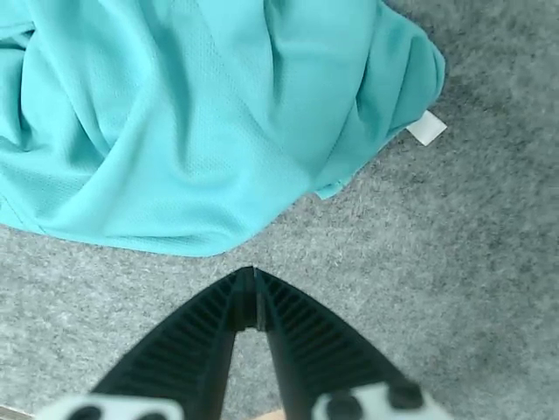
Depth-wise, the small white tag at pixel (427, 129) or the surface at (223, 328): which comes first? Answer in JSON.
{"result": "surface at (223, 328)"}
Depth-wise, the surface at (452, 39) or the surface at (144, 319): which comes first? Answer in JSON.
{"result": "surface at (452, 39)"}
Depth-wise, the surface at (358, 301) or the surface at (106, 66): which comes first? Answer in JSON.
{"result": "surface at (106, 66)"}
